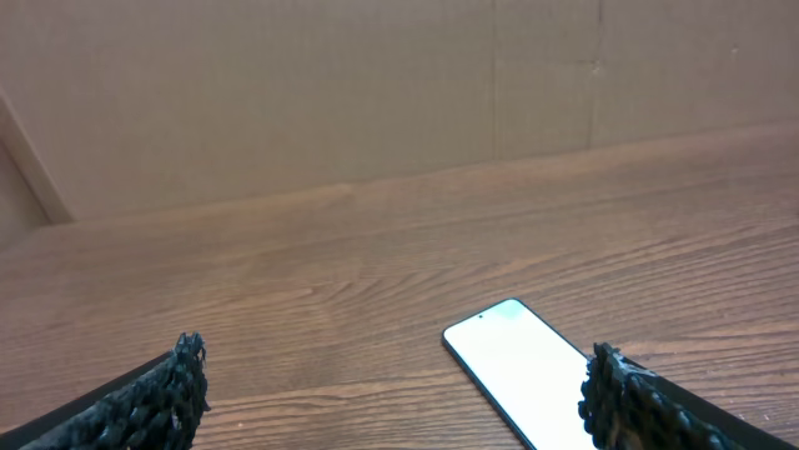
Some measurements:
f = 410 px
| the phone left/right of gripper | Right. |
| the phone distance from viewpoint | 28.5cm. |
